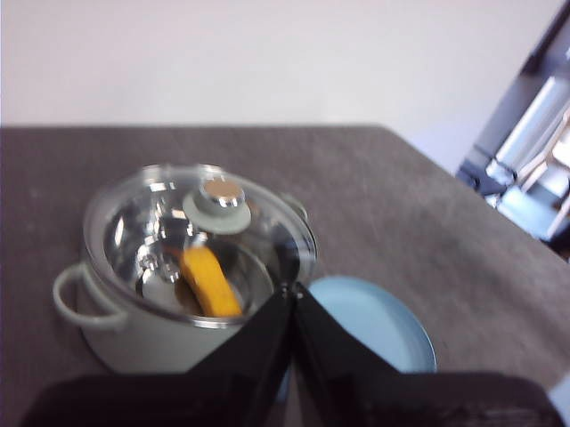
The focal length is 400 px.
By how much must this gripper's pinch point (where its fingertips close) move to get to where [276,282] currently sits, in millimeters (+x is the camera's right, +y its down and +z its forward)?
(-20, 62, 391)

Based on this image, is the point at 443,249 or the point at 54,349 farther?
the point at 443,249

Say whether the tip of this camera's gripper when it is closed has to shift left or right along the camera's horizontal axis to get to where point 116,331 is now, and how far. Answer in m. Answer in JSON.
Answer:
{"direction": "left", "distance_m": 0.157}

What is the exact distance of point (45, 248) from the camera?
524 mm

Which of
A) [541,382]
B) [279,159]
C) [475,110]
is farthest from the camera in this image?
[475,110]

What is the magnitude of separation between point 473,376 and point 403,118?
52.09 inches

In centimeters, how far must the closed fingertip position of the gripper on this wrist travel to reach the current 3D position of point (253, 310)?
39.1

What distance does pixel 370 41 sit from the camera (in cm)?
100.5

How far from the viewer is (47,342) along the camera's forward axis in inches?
16.95

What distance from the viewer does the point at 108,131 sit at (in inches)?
30.53

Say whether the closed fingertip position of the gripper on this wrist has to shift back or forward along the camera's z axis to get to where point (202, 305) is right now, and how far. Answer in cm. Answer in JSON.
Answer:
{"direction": "forward", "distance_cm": 32.0}

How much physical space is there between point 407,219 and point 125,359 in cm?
61.4

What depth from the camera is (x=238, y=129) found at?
934mm

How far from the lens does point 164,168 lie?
1.619 ft

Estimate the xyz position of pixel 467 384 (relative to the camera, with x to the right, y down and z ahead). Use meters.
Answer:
(0.024, 0.023, 0.055)

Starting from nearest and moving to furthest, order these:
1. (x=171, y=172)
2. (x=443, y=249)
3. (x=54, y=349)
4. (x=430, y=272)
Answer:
(x=54, y=349) → (x=171, y=172) → (x=430, y=272) → (x=443, y=249)

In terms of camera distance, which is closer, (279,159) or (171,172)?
(171,172)

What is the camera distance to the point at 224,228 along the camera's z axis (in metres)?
0.402

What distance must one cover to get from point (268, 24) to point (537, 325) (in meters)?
0.758

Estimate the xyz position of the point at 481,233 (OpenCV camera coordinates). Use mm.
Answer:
(411, 42, 880)

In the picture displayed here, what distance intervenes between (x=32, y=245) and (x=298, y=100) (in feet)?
2.249

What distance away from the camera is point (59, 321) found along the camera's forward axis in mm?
452

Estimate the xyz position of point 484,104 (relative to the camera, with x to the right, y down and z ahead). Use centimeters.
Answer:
(72.0, -40.9, 151.6)

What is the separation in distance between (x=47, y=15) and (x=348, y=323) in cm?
66.0

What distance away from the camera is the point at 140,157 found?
73.7 centimetres

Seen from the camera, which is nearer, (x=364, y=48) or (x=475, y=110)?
(x=364, y=48)

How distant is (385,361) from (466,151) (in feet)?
5.909
